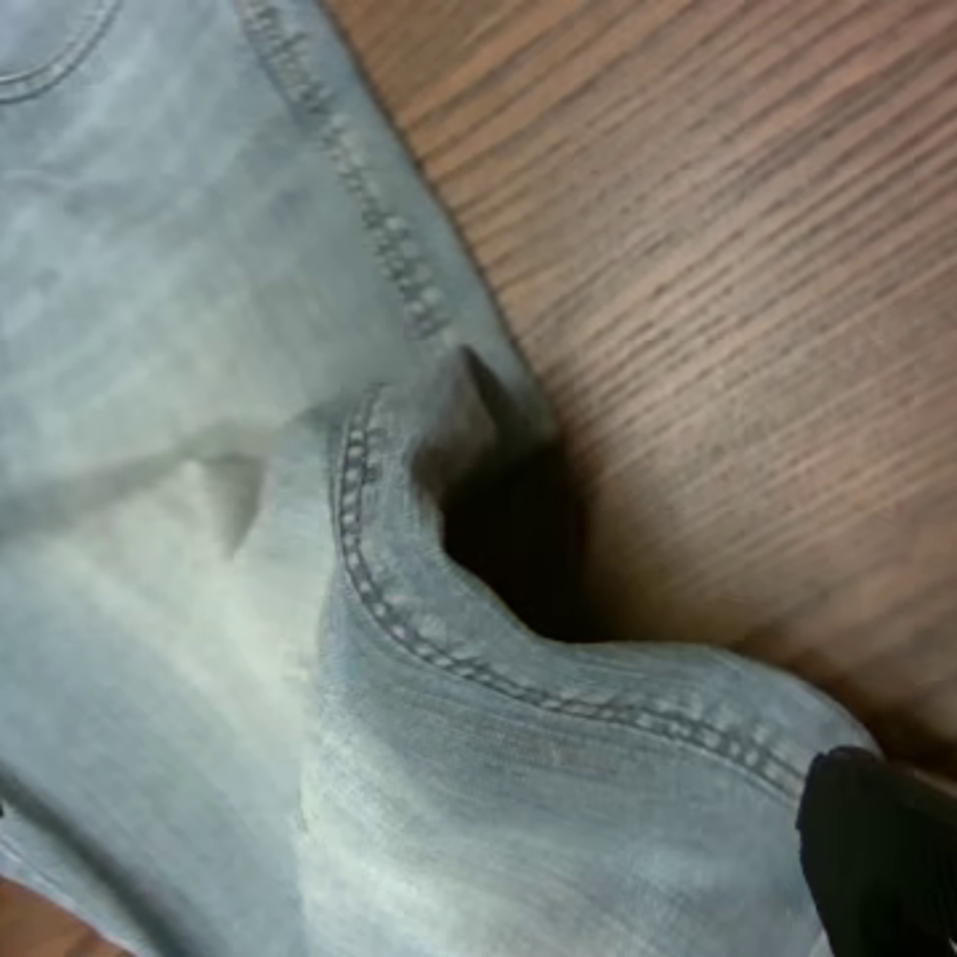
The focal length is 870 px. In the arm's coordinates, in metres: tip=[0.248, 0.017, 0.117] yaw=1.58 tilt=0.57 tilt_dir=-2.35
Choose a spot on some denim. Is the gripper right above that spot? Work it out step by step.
Denim: at (59, 546)
Going straight down, the gripper lands at: (617, 601)
Error right in the picture: about -0.186 m
Error up in the picture: about 0.003 m
Picture right, in the arm's axes = (cos(yaw), sin(yaw)) = (cos(1.58), sin(1.58)) = (-0.009, 1.000)
Picture up, in the arm's axes = (-sin(yaw), cos(yaw)) = (-1.000, -0.009)
Move = error right * picture right + error up * picture up = -0.186 * (-0.009, 1.000) + 0.003 * (-1.000, -0.009) = (-0.001, -0.186) m
Goal = tip + move = (0.248, 0.017) + (-0.001, -0.186) = (0.247, -0.169) m
Distance to move = sqrt((-0.001)^2 + (-0.186)^2) = 0.186 m
Lined up (within 0.02 m)? 0.186 >= 0.02, so no
